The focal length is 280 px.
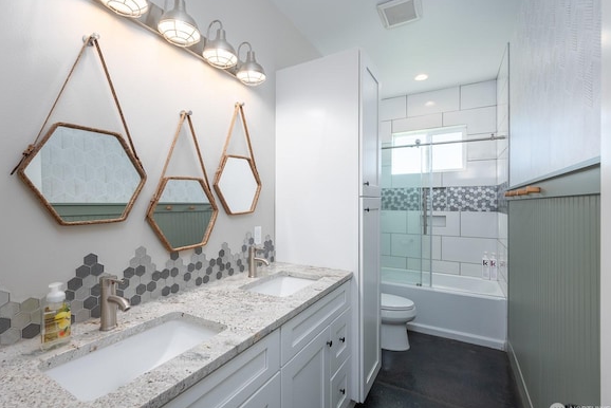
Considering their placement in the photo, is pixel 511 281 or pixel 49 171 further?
pixel 511 281

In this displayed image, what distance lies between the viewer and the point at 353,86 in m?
1.73

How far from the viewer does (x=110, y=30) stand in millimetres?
1064

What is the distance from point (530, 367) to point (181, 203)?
2.06 meters

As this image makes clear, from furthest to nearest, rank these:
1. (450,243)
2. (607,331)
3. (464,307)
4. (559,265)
(450,243), (464,307), (559,265), (607,331)

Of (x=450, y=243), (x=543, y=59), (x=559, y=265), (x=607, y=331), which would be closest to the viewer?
(x=607, y=331)

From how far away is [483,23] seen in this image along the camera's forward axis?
225 cm

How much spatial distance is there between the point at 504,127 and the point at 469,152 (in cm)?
59

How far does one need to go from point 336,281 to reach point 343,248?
0.29 m

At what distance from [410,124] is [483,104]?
0.78 meters

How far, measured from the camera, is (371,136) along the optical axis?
6.24 ft

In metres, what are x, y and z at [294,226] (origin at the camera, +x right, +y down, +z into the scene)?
(-0.08, 0.16, 1.95)

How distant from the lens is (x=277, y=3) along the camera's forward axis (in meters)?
2.00

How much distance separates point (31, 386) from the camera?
63 cm

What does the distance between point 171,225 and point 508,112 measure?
2772 millimetres

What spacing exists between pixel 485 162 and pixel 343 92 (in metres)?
2.33

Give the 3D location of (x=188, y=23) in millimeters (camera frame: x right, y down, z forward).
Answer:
(-489, -751, 1171)

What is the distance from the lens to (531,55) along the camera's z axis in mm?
1675

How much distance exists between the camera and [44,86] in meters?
0.89

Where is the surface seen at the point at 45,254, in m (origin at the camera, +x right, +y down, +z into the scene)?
(-0.85, 0.16, 0.89)

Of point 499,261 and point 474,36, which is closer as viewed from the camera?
point 474,36

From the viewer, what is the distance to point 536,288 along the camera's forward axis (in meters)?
1.47
